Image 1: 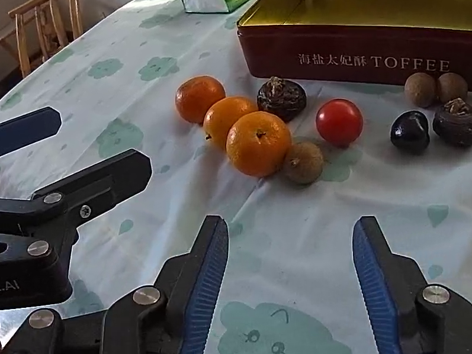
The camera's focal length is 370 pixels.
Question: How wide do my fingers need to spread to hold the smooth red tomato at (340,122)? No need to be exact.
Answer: 32 mm

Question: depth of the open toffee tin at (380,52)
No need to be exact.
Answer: 267 mm

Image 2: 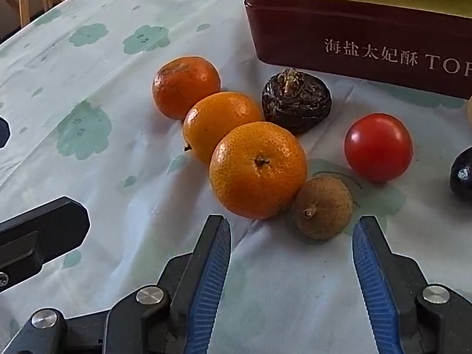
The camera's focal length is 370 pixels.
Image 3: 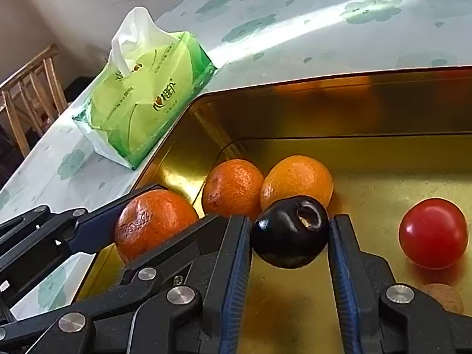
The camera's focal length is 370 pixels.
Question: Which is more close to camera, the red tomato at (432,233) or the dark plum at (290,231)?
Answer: the dark plum

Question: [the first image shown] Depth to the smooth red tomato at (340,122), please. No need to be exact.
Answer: 232 mm

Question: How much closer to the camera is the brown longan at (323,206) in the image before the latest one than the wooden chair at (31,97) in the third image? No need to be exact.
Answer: 936 mm

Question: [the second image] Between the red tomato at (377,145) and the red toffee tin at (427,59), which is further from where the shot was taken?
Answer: the red toffee tin

